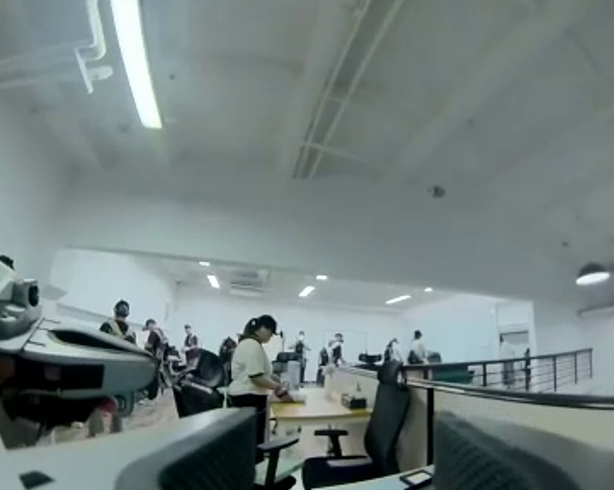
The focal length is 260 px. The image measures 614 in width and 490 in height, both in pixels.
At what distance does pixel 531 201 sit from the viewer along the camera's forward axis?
324.6 cm

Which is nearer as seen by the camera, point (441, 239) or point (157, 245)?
point (157, 245)

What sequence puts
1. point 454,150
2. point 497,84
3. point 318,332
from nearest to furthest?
point 497,84
point 454,150
point 318,332

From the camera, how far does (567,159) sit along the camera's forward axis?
235.6 cm

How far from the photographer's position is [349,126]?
9.151 feet

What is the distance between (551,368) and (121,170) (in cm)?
847.8

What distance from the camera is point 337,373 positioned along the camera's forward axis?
7.733 feet

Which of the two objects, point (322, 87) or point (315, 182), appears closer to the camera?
point (322, 87)

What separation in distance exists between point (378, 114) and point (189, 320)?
16.107ft

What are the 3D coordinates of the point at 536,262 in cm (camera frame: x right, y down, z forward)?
(449.1, 21.4, 388.9)

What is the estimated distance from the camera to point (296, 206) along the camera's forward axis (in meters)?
3.332

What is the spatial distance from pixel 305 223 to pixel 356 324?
2468mm

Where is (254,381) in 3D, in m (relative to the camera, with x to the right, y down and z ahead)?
(-0.439, 1.057, 1.842)

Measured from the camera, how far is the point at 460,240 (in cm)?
362.5

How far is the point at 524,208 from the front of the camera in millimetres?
3449

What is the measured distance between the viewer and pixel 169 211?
10.104 ft

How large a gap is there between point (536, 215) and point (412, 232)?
2.406 m

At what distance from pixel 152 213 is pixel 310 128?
6.997 feet

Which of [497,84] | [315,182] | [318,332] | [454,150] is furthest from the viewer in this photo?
[318,332]

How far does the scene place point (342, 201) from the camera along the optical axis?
3460 millimetres

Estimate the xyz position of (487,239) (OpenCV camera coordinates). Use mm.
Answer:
(3051, -181, 3764)

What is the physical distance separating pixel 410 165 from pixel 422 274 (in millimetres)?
1508
